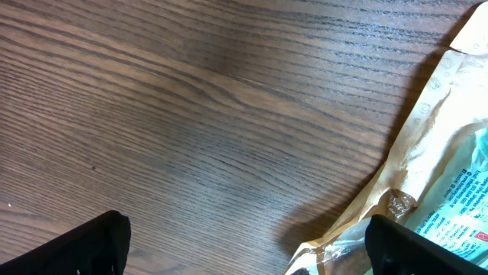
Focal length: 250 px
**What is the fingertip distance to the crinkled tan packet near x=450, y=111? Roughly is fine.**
approximately 13 centimeters

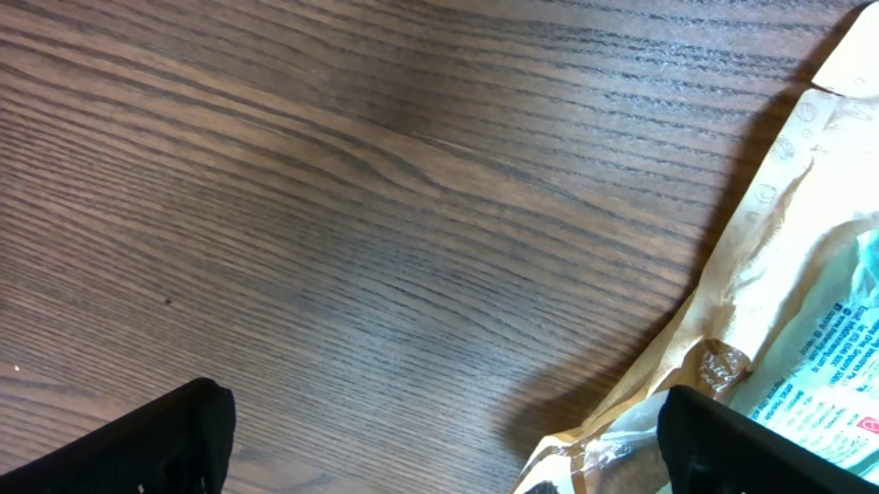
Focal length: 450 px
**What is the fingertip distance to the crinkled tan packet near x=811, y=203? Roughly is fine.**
approximately 13 centimeters

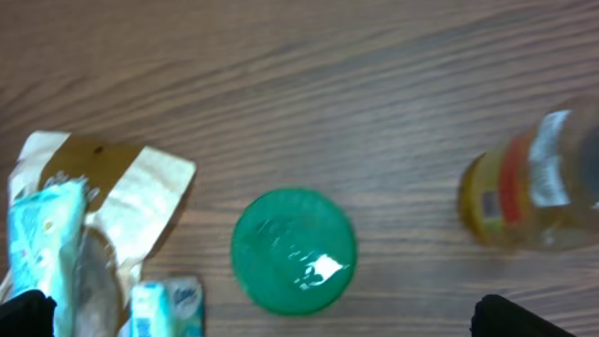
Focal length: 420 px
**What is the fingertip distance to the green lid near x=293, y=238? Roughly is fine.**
approximately 12 centimeters

